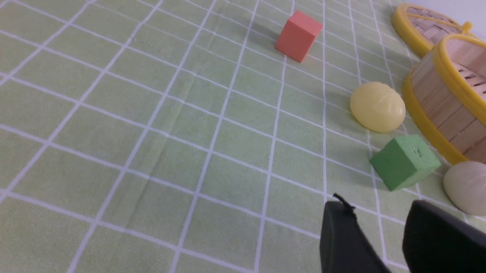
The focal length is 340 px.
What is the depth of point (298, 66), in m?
0.378
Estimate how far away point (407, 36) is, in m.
0.547
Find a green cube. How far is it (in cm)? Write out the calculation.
Pixel: (404, 162)
Edges: (381, 178), (426, 145)
Span in pixels = √((426 - 381)² + (178 - 145)²) = 56 px
Actual span ≈ 4.8 cm
Depth = focal length · actual span / span in pixels = 340 · 4.8 / 56 = 29.1 cm
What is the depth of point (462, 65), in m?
0.479
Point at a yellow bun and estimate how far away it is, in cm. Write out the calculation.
Pixel: (377, 107)
Edges: (357, 87), (398, 127)
Span in pixels = √((398 - 357)² + (127 - 87)²) = 57 px
Actual span ≈ 5.5 cm
Depth = focal length · actual span / span in pixels = 340 · 5.5 / 57 = 32.8 cm
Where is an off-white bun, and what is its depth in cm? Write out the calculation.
Pixel: (464, 187)
Edges: (464, 161), (464, 212)
Span in pixels = 212 - 161 = 51 px
Actual span ≈ 4.6 cm
Depth = focal length · actual span / span in pixels = 340 · 4.6 / 51 = 30.7 cm
